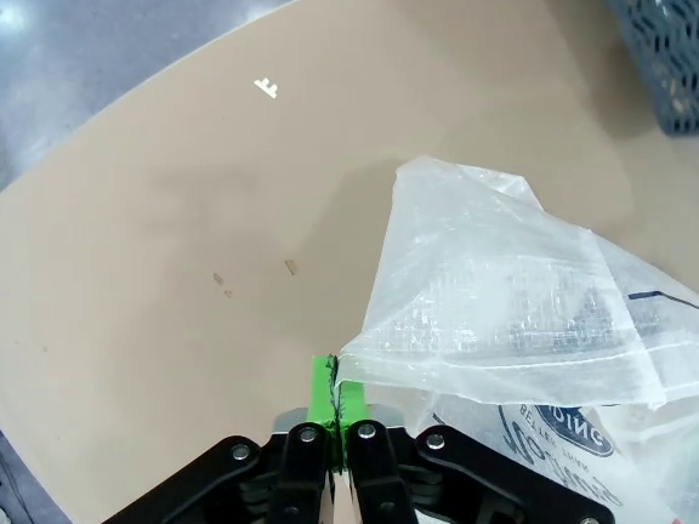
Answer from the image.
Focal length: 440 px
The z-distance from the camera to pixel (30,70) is 106.2 cm.
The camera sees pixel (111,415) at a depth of 34.5 cm.
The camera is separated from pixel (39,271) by 32.3 cm.
